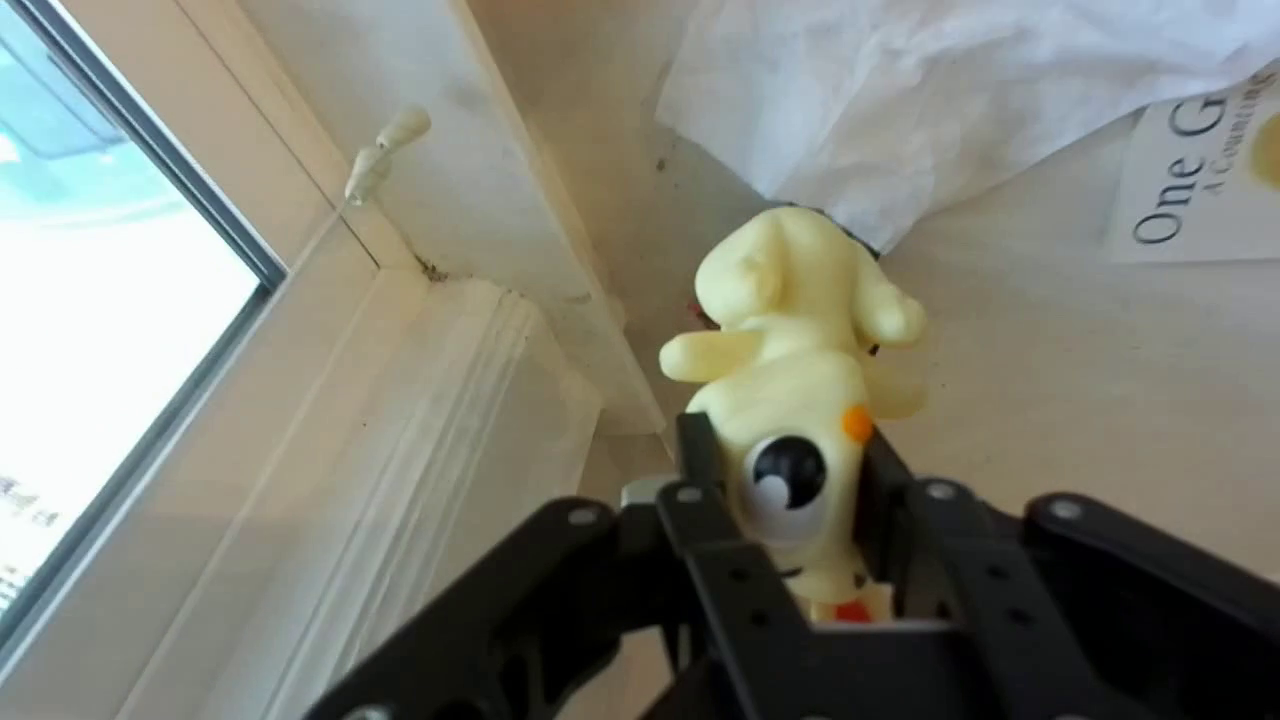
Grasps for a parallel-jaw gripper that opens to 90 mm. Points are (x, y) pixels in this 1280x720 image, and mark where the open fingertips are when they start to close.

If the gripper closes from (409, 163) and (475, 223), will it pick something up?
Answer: No

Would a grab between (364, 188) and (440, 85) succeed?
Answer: Yes

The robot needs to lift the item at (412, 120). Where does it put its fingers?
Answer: [[359, 101], [432, 169]]

